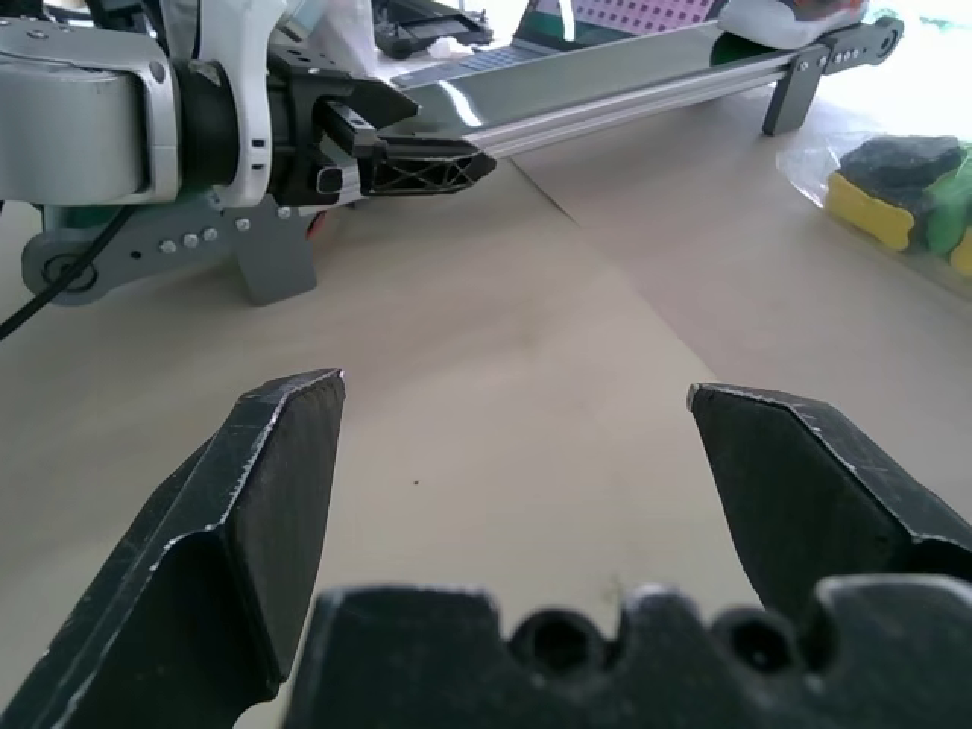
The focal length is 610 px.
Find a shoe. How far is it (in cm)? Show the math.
Location: (778, 23)
Edges: (719, 25), (852, 25)
Apparent size = 852 - 719 = 133 px
Actual size ≈ 10.2 cm
Distance from the camera = focal length · actual size / apparent size = 610 · 10.2 / 133 = 46.8 cm
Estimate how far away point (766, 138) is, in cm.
49.2
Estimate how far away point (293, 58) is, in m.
0.250
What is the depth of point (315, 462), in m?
0.086
